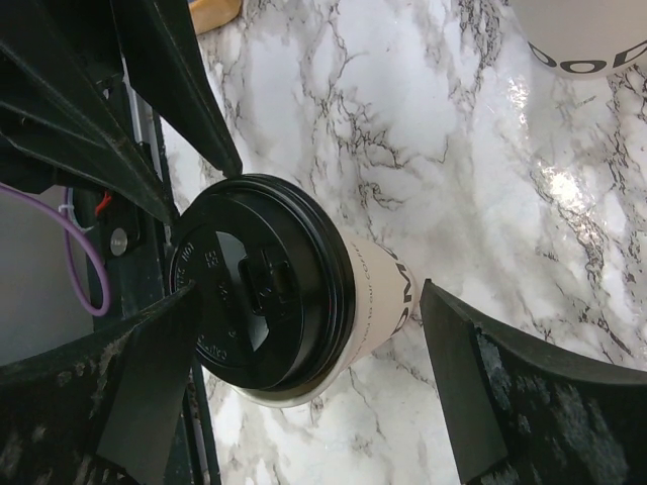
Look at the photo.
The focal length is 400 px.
Prompt: How far do I shift left or right to line up with the cup at (584,39)?
Response: 12.0 centimetres to the right.

Prompt: Determine whether the gripper is lined up with the black lid to a tolerance of 0.96 centimetres. (yes/no)
Response: No.

Prompt: Along the gripper's forward direction, how far do the fingertips have left to the cup at (584,39)?
Response: Roughly 9.8 centimetres.

Prompt: In the approach direction, what's the distance between the fingertips and the black lid?
Response: Roughly 0.8 centimetres.

